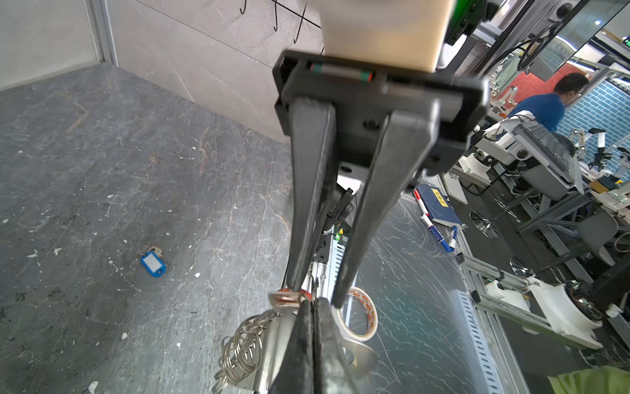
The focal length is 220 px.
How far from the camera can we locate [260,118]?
0.765 metres

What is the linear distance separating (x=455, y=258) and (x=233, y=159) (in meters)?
0.723

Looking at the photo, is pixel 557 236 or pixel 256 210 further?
pixel 557 236

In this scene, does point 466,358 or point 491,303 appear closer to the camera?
point 466,358

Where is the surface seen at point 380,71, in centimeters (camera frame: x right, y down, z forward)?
(2.9, -4.8, 9.8)

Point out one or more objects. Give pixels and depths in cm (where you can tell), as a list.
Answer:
- floor (102, 171): 44.6 cm
- red-tagged key (289, 296)
- keyring (243, 344)
- blue-tagged key (153, 263): 37.0 cm

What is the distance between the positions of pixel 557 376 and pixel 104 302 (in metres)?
0.986

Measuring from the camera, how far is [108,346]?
11.62 inches

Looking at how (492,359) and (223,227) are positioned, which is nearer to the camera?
(223,227)

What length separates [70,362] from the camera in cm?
27.4

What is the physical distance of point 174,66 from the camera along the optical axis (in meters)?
0.707

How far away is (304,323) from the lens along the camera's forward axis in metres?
0.077

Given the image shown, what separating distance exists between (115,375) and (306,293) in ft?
1.012

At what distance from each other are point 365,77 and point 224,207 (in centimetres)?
46.9

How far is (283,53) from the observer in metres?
0.112

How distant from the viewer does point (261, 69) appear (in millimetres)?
672

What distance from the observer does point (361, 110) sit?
3.81 inches

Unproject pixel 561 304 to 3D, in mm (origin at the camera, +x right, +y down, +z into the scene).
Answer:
(702, 314, 625)
